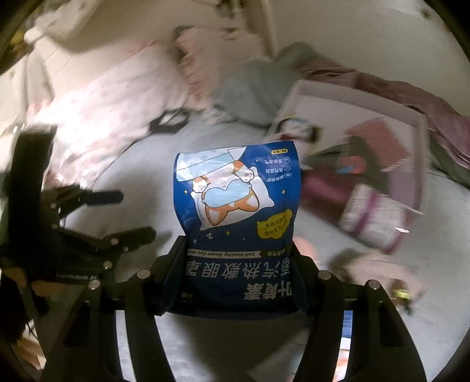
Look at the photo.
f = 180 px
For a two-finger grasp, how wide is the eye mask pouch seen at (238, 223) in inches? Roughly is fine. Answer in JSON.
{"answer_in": 3}
